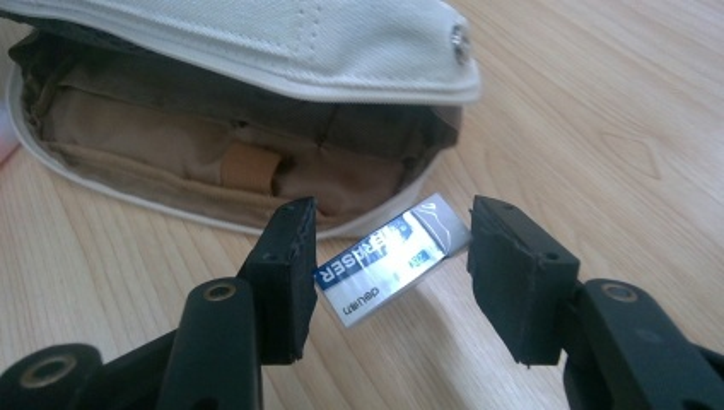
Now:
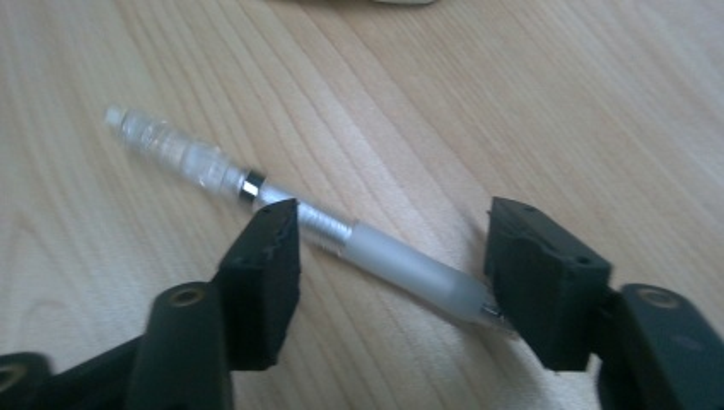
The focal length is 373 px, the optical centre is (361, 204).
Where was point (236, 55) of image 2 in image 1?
hidden
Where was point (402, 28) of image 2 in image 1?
hidden
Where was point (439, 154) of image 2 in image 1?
out of view
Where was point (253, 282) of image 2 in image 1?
on the gripper
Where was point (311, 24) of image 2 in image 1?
hidden
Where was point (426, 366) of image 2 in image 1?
out of view
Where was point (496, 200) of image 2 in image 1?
on the gripper
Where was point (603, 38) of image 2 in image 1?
hidden
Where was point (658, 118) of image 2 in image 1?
hidden
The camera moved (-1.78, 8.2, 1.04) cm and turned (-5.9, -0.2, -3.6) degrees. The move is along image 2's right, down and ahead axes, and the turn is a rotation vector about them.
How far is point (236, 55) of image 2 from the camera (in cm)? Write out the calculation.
In image 1: hidden, so can't triangulate
Depth: about 14.2 cm
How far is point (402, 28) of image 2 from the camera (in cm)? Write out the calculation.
In image 1: hidden, so can't triangulate
Depth: about 14.4 cm
